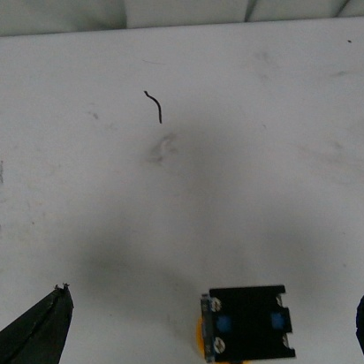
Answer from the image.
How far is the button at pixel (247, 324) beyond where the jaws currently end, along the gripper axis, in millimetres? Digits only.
23

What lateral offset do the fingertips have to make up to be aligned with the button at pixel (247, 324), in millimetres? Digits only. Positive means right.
19

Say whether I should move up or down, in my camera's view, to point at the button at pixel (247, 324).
down

